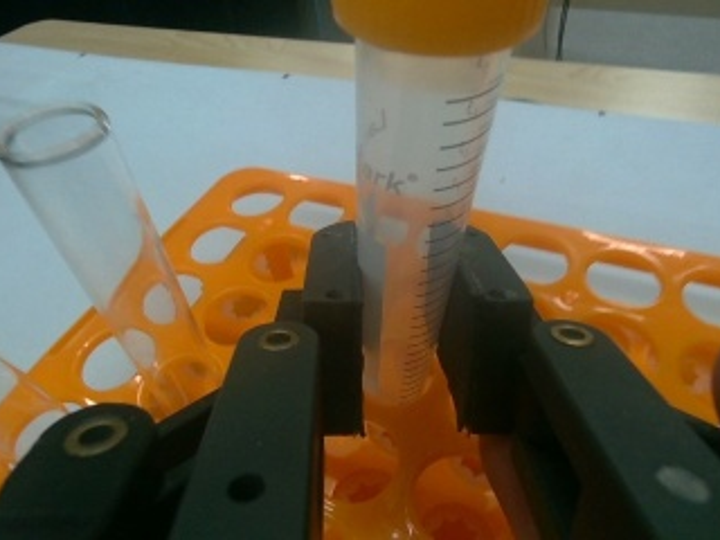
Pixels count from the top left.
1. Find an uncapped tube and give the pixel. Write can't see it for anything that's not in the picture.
column 97, row 237
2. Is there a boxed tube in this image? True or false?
false
